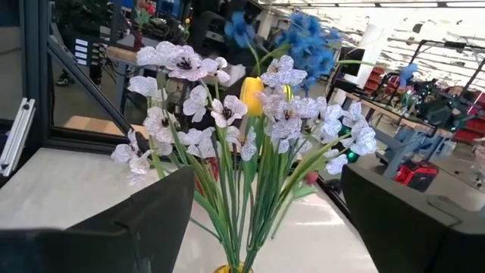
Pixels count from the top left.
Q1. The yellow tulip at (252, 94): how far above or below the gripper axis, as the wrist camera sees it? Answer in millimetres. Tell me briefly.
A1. 4 mm up in the tool frame.

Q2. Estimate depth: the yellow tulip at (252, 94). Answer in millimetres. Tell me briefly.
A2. Around 260 mm.

